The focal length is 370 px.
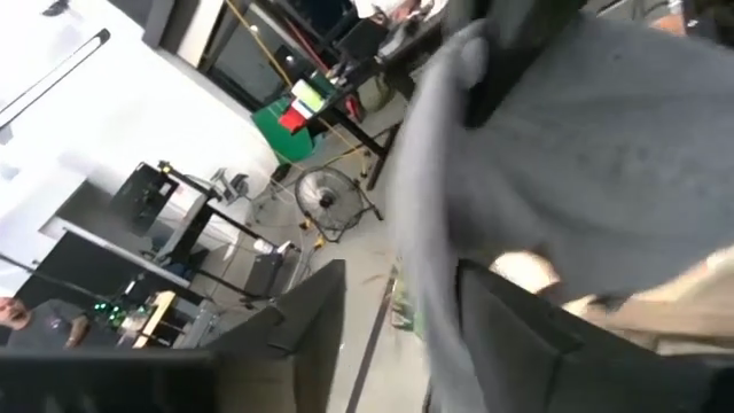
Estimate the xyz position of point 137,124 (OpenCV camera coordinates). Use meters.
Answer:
(-2.669, -0.982, 4.214)

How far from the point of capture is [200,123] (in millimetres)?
4689

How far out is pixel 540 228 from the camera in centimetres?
15.6

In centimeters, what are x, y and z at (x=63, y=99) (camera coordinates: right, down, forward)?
(-307.8, -111.5, 368.8)

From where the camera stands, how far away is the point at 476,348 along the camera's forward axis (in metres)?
0.090

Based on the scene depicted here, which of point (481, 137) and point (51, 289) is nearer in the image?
point (481, 137)

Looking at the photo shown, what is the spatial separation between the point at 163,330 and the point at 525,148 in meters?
3.055

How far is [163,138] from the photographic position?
4.427 metres

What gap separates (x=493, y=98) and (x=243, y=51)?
4985 mm

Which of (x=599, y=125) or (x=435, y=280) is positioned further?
(x=599, y=125)

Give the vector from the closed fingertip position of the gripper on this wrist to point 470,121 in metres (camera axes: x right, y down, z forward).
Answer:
(0.032, -0.057, 0.046)

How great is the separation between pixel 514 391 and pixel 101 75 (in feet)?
16.288

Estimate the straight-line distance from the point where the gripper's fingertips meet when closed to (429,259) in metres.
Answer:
0.009

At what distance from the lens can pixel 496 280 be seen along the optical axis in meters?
0.086

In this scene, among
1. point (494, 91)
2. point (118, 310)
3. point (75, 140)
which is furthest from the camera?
point (75, 140)

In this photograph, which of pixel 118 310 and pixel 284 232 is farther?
pixel 284 232

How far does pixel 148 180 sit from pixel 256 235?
3.429 feet

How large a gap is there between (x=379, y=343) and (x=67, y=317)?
6.989ft

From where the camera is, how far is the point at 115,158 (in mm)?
4117

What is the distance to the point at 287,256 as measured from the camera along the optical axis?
3504 millimetres

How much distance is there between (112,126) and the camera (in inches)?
159.78

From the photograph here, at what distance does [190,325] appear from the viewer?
2.791 meters

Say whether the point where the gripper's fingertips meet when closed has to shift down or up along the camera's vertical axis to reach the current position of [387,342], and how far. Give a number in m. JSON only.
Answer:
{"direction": "down", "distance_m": 0.683}

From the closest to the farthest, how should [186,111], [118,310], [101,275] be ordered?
[118,310] < [101,275] < [186,111]

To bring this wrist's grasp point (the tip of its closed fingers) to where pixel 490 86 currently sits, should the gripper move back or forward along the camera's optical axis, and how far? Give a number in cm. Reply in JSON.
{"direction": "forward", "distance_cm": 3.5}

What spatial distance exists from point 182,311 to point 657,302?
9.884ft

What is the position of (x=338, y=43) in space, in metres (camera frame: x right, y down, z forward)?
(-0.193, -1.024, 2.267)
